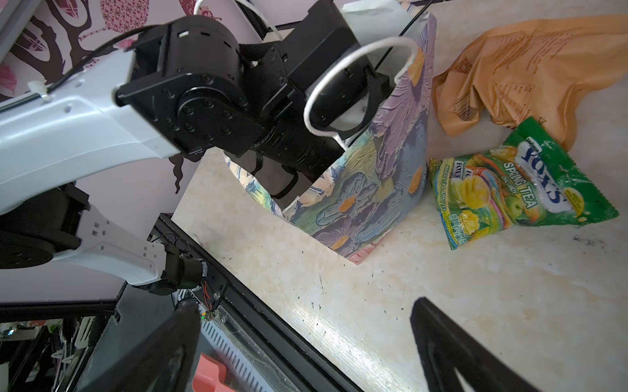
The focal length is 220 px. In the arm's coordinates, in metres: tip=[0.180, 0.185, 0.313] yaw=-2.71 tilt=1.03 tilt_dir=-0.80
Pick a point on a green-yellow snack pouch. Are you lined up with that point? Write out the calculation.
Green-yellow snack pouch: at (522, 184)
Spot straight below the gripper: (400, 307)
Offset right in the picture ≈ 0.174 m
Offset up in the picture ≈ 0.126 m
Picture right, in the arm's axes = (cos(yaw), sin(yaw)) = (cos(-2.71), sin(-2.71)) = (-0.908, -0.418)
Picture up, in the arm's axes = (-sin(yaw), cos(yaw)) = (0.418, -0.908)
Move = offset right × picture right + offset up × picture up = 0.174 × (-0.908, -0.418) + 0.126 × (0.418, -0.908) = (-0.105, -0.187) m
Goal = tip + move = (0.180, 0.185) + (-0.105, -0.187) = (0.075, -0.002) m
Length of the move = √((-0.105)² + (-0.187)²) = 0.214 m
Lined up (within 0.02 m)? 0.214 ≥ 0.02, so no
